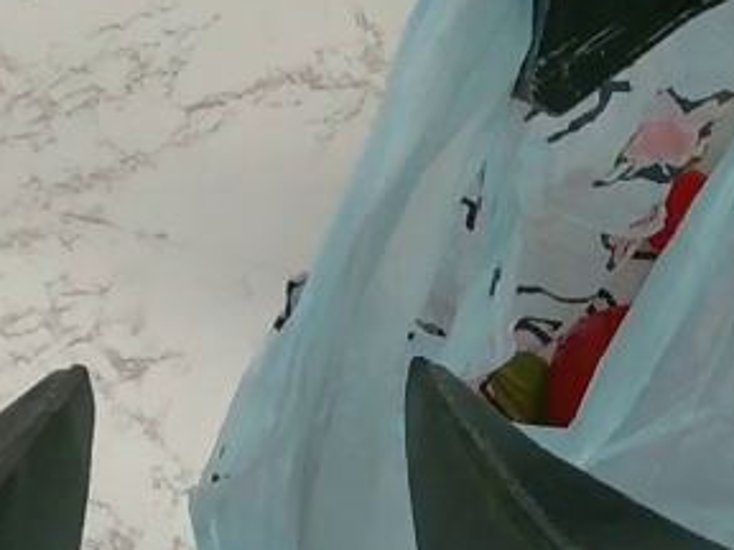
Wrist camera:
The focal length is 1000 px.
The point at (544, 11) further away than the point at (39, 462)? Yes
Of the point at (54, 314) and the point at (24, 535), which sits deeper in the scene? The point at (54, 314)
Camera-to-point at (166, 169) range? 547mm
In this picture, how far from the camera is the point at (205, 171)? 536mm
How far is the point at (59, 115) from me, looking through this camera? 593mm
